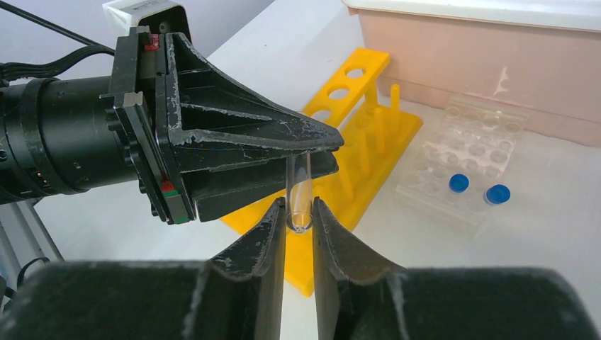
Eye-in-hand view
Looking at this frame, should the TCP go left to align with the yellow rack seen at (382,142)?
(A) No (B) Yes
A
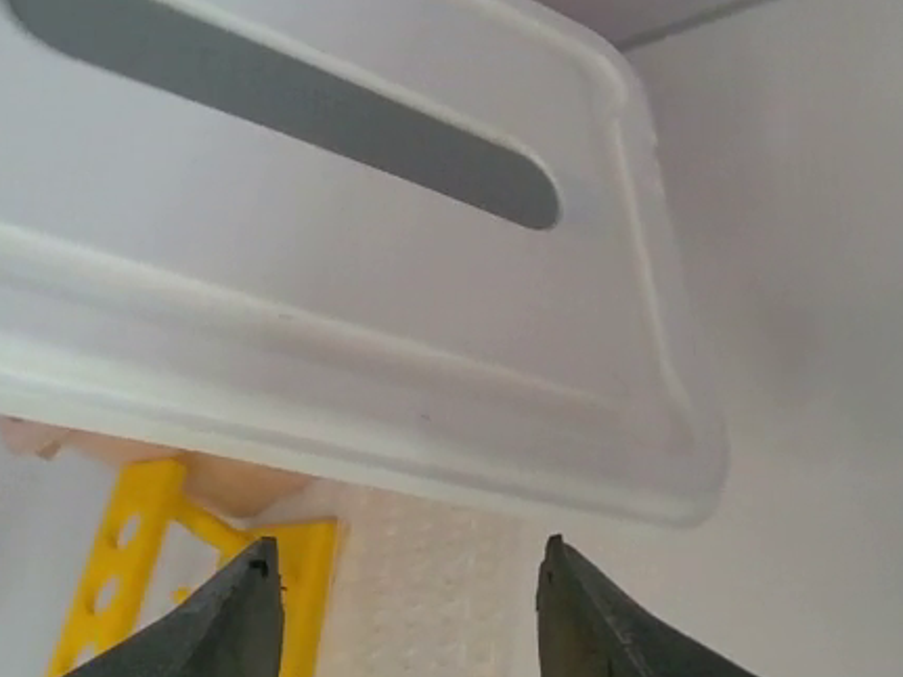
Looking at this frame, should the TCP go left to align with the yellow rack seen at (133,550)?
(A) Yes (B) No
A
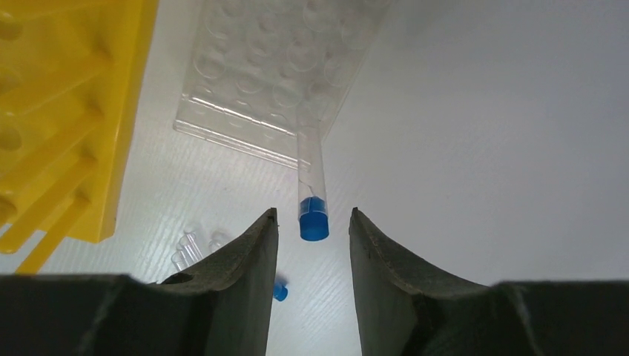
Looking at this frame, should the TCP go left to align with the yellow rack seen at (67,111)?
(A) Yes (B) No
A
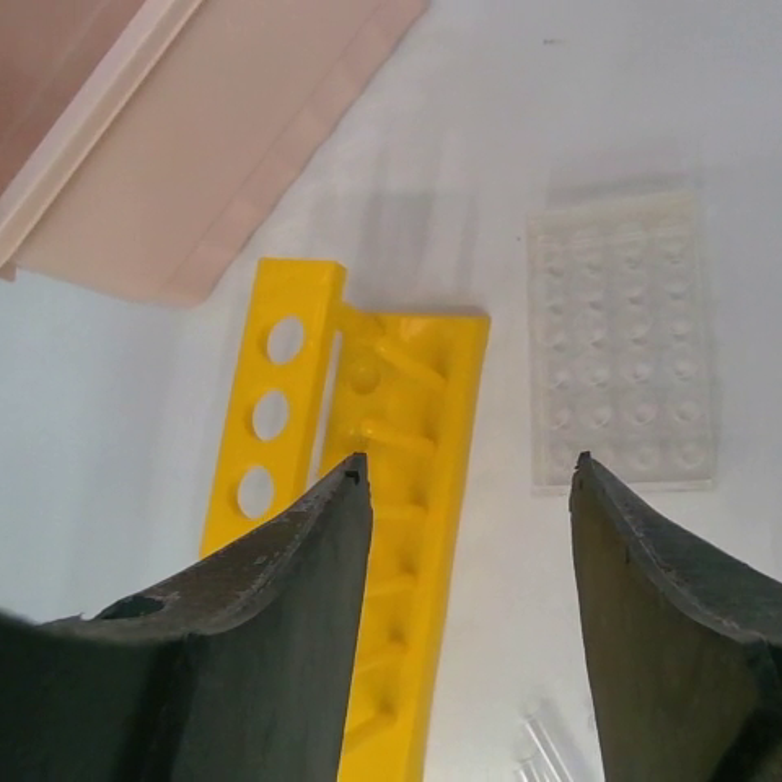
Looking at this frame, should the TCP go left to align with the yellow rack seen at (411,408)?
(A) No (B) Yes
B
